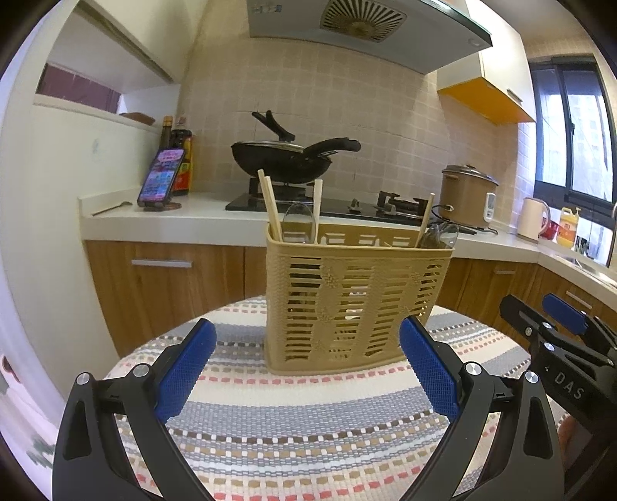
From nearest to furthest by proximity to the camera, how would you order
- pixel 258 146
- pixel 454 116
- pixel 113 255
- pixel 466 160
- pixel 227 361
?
1. pixel 227 361
2. pixel 113 255
3. pixel 258 146
4. pixel 454 116
5. pixel 466 160

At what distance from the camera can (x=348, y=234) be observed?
0.850 ft

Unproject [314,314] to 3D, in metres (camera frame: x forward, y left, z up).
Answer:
(0.204, -0.006, -0.051)

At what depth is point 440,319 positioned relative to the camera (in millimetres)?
340

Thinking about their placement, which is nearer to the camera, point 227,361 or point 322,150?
point 227,361

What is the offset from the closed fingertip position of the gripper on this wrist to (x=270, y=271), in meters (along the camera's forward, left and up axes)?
(0.059, 0.030, 0.022)

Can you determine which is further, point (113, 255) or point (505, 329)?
point (505, 329)

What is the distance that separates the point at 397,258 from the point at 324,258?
65mm

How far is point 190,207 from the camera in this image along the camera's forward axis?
504 mm

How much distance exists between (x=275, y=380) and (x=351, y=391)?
79 millimetres

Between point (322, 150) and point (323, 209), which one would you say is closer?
point (322, 150)

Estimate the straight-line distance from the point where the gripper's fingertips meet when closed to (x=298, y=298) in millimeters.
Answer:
66

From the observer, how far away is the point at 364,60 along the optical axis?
2.683ft

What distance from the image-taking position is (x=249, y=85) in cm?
80.0

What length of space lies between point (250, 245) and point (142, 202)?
0.26 m

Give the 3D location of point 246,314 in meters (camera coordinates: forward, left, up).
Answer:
(0.321, 0.087, -0.083)

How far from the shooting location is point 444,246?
22.8 cm

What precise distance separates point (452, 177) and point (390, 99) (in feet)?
1.57

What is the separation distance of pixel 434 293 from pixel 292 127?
2.985ft

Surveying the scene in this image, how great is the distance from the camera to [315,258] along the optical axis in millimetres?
183

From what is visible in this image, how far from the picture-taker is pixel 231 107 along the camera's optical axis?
0.82 m

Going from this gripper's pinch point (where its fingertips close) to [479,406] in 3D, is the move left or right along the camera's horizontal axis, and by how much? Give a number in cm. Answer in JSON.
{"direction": "right", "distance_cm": 5.1}

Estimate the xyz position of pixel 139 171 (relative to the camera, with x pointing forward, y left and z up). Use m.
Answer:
(0.592, 0.548, 0.274)

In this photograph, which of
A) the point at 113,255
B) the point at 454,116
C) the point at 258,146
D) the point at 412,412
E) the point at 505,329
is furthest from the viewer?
the point at 454,116

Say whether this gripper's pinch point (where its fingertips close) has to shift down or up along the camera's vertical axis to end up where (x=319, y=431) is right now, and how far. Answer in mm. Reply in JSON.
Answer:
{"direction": "down", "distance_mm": 119}

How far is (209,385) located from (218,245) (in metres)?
0.28

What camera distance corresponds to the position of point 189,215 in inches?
15.97
